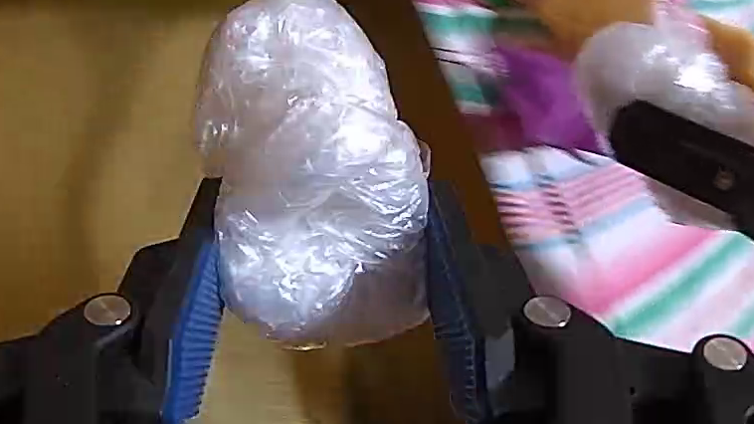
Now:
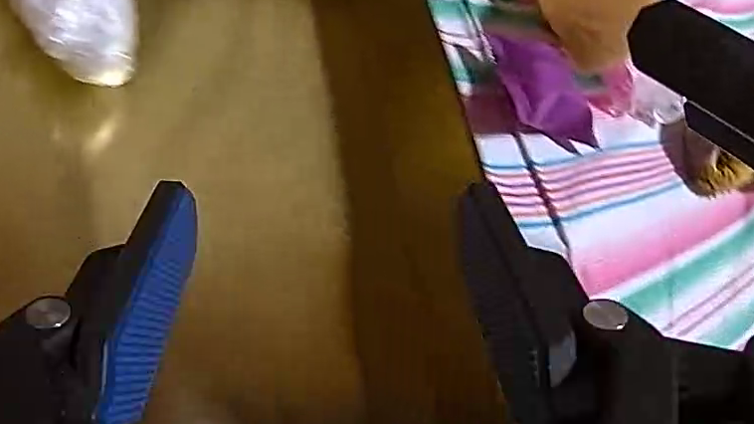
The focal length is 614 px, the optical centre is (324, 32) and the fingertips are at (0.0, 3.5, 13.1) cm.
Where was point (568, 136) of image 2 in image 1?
[578, 146]
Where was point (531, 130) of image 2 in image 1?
[538, 144]
